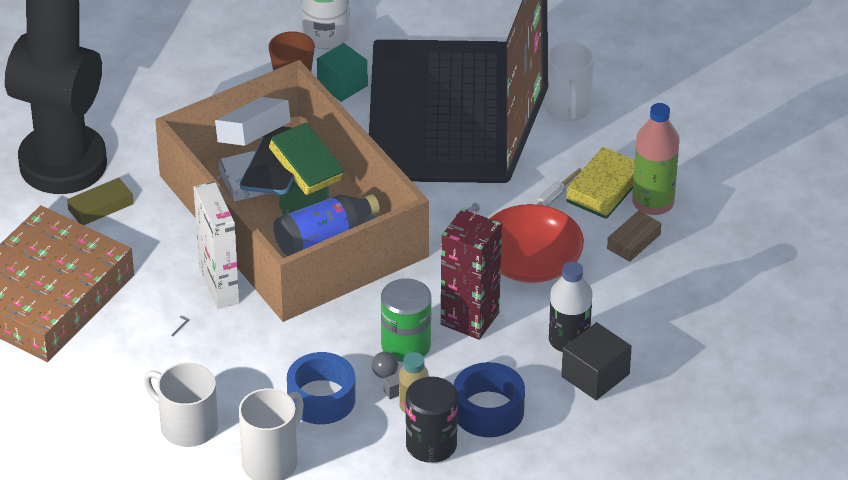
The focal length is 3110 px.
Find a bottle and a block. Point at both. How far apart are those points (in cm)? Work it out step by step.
Bottle: at (321, 221), depth ~ 470.0 cm
Block: at (634, 236), depth ~ 476.7 cm
Difference across the image ~ 47.8 cm
Depth difference = 476.7 - 470.0 = 6.7 cm
Distance = sqrt(difference across the image**2 + depth difference**2) = sqrt(47.8**2 + 6.7**2) = 48.3 cm
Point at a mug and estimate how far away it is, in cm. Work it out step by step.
Pixel: (269, 433)
Edge pixels: (240, 434), (295, 434)
Size in the image = 295 - 240 = 55 px
Actual size ~ 7.8 cm
Depth = focal length * actual size / size in the image = 3110 * 7.8 / 55 = 441.1 cm
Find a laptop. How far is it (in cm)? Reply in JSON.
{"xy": [460, 101], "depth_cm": 500.5}
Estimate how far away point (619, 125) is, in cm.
498.5
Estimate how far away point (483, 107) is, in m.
5.00
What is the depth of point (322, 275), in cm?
465.4
